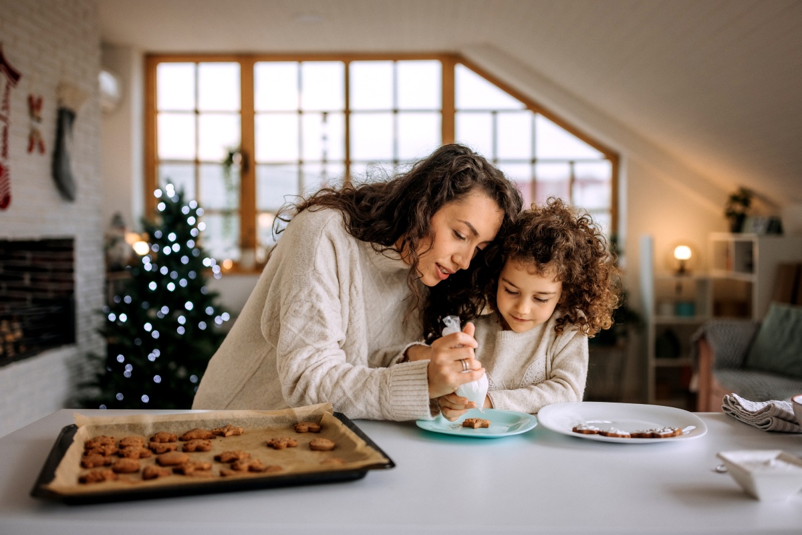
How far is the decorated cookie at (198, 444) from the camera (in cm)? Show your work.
Edge pixels: (182, 446), (211, 445)
True size ≈ 4.5 cm
Size in the image = √((211 − 182)² + (446 − 445)²) = 29 px
Focal length ≈ 720 px
Distance = focal length × true size ÷ size in the image = 720 × 4.5 ÷ 29 = 111.7 cm
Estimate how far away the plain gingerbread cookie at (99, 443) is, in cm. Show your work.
Edge pixels: (84, 444), (114, 444)
True size ≈ 4.7 cm
Size in the image = 114 − 84 = 30 px
Distance = focal length × true size ÷ size in the image = 720 × 4.7 ÷ 30 = 112.8 cm
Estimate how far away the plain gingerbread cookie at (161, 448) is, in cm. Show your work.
Edge pixels: (148, 446), (177, 446)
True size ≈ 4.4 cm
Size in the image = 177 − 148 = 29 px
Distance = focal length × true size ÷ size in the image = 720 × 4.4 ÷ 29 = 109.2 cm
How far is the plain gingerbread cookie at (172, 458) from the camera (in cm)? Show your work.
Edge pixels: (156, 462), (188, 455)
True size ≈ 4.7 cm
Size in the image = √((188 − 156)² + (462 − 455)²) = 33 px
Distance = focal length × true size ÷ size in the image = 720 × 4.7 ÷ 33 = 102.5 cm
